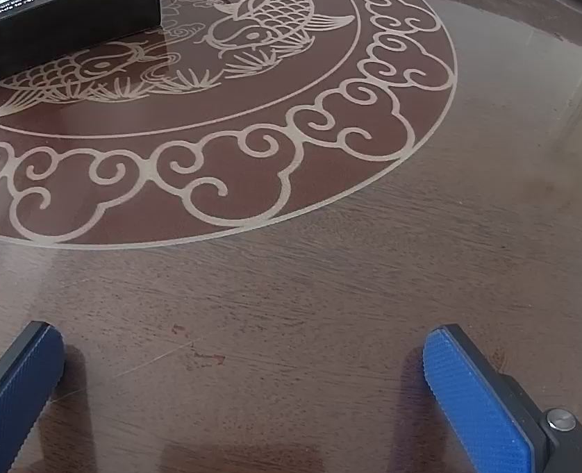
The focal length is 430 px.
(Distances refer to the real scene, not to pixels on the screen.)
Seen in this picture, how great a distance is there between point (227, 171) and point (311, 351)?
6.9 cm

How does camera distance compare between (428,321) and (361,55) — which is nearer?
(428,321)

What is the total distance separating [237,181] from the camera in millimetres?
144

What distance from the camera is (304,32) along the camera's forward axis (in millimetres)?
201

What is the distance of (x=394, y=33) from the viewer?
0.688 feet

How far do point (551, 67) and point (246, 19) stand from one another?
0.188 metres

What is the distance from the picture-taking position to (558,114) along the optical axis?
0.190 m

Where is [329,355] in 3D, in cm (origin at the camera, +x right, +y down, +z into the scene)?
(1.1, 3.3, 11.5)

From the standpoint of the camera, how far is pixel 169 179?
0.142 meters

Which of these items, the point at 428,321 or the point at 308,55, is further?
the point at 308,55

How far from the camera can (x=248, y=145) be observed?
0.154 metres

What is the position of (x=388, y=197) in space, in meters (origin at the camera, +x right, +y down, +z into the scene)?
(0.034, -0.013, 0.147)

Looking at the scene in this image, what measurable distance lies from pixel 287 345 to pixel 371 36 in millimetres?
167

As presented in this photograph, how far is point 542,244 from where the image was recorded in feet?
0.469

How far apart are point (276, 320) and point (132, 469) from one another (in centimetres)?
5.7

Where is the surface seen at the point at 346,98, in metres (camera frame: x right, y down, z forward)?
(0.024, -0.058, 0.174)

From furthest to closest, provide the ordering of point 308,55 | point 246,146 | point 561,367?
point 308,55, point 246,146, point 561,367

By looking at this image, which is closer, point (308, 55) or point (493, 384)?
point (493, 384)

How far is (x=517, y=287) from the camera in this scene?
5.20 inches

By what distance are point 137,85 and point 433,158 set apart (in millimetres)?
127

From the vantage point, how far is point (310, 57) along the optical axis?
0.617 ft

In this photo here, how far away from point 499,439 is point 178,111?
15.4 centimetres

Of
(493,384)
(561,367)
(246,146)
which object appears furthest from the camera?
(246,146)
